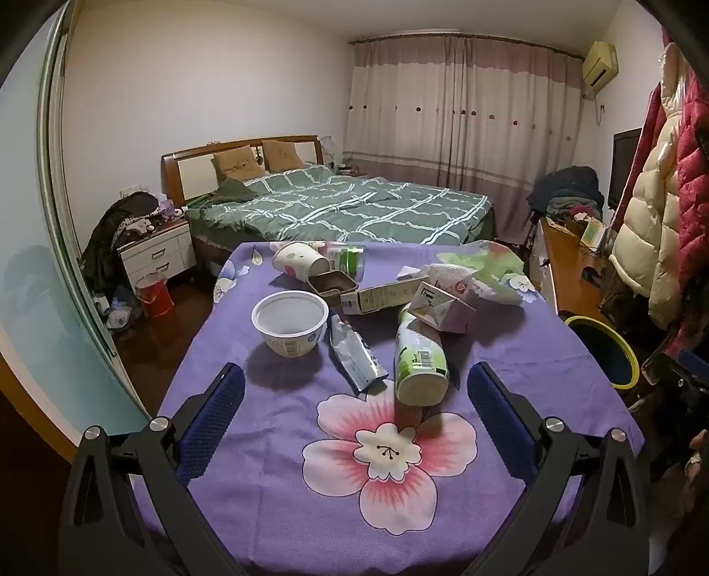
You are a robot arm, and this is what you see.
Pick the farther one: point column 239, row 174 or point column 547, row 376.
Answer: Point column 239, row 174.
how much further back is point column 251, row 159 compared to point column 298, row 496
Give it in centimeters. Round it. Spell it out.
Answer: Two hundred centimetres.
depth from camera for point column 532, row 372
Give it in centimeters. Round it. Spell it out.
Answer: Thirty centimetres.
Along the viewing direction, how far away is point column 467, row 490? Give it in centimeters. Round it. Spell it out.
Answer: Eighteen centimetres.
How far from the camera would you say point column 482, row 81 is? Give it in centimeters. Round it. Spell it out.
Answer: Two hundred eleven centimetres.
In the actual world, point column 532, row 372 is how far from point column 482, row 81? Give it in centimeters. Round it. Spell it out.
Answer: Three hundred thirty-one centimetres.
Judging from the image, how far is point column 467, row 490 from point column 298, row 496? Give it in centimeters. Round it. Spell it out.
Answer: Fifteen centimetres.
